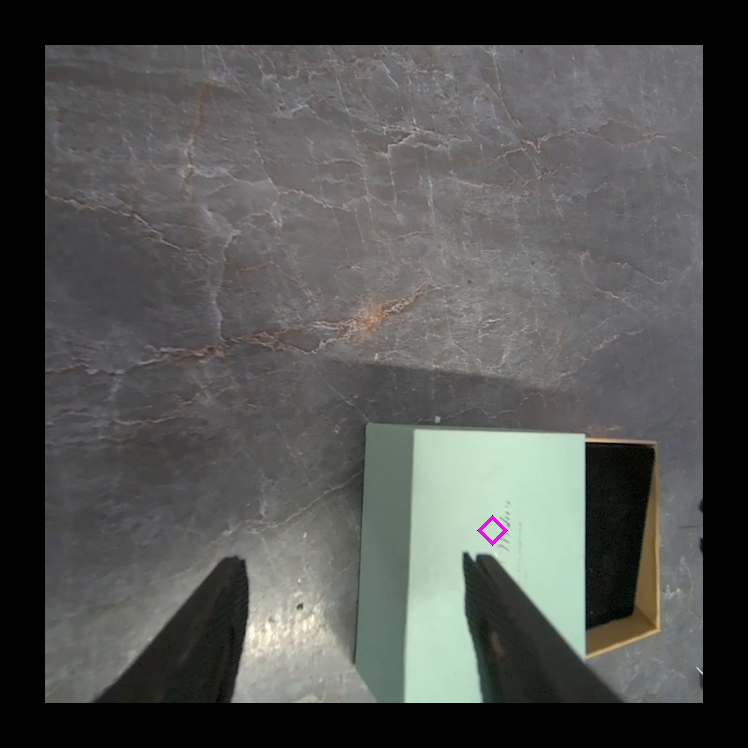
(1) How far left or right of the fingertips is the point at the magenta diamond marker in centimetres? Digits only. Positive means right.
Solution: 5.3
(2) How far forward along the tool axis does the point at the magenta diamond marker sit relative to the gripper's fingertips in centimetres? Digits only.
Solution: 3.4
